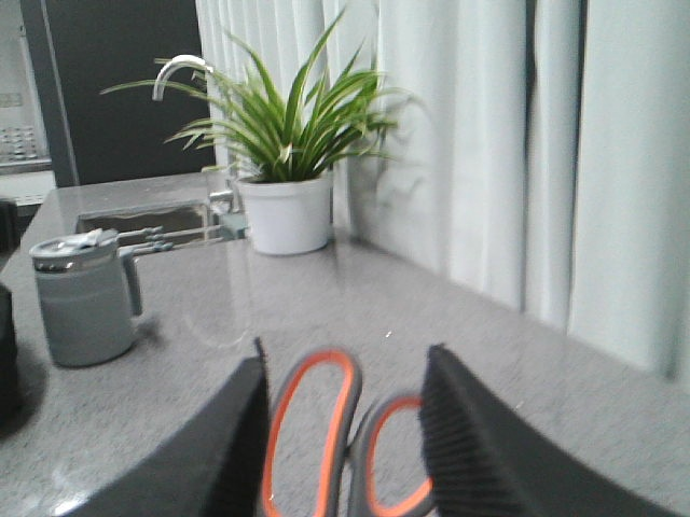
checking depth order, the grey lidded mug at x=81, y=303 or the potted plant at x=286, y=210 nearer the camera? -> the grey lidded mug
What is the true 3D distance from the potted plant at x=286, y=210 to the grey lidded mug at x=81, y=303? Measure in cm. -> 42.3 centimetres
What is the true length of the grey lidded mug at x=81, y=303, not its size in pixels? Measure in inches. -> 5.8 inches
